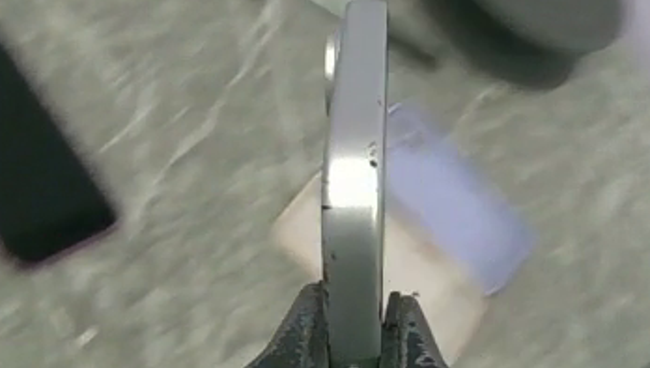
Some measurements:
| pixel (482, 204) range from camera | 24.1 inches |
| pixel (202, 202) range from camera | 20.5 inches |
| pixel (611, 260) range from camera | 25.7 inches |
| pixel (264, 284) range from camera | 20.1 inches |
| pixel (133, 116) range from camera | 20.7 inches |
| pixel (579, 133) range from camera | 27.8 inches |
